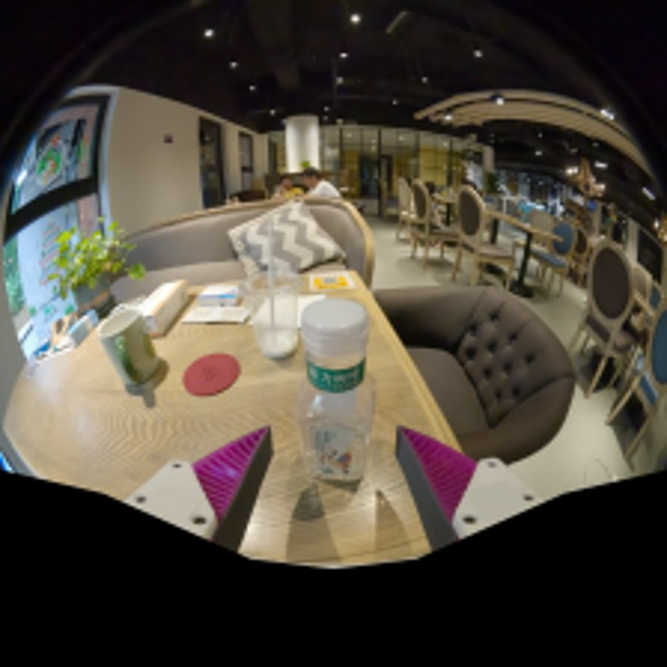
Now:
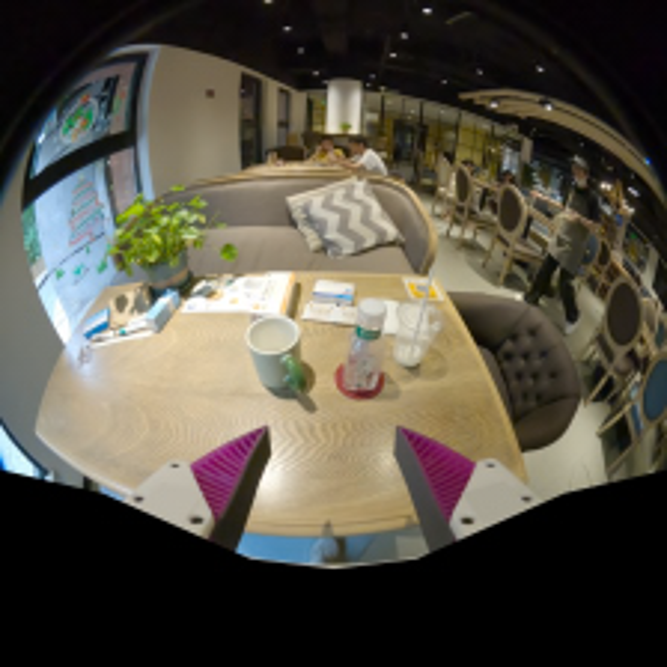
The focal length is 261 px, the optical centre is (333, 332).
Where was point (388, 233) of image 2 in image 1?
[326, 250]
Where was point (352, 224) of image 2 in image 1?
[287, 245]
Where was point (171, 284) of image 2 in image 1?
[94, 305]
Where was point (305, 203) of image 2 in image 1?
[243, 233]
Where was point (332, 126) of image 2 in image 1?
[292, 165]
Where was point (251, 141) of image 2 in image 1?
[215, 188]
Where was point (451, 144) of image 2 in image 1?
[414, 170]
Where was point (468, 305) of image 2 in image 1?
[409, 300]
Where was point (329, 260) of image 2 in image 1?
hidden
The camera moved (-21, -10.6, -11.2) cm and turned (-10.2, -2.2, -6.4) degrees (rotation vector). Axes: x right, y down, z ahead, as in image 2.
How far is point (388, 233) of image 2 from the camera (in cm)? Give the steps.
In image 1: (326, 250)
Lens distortion: too large to triangulate
Depth ≈ 125.6 cm
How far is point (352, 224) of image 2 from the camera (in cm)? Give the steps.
In image 1: (287, 245)
Lens distortion: too large to triangulate
Depth ≈ 121.7 cm
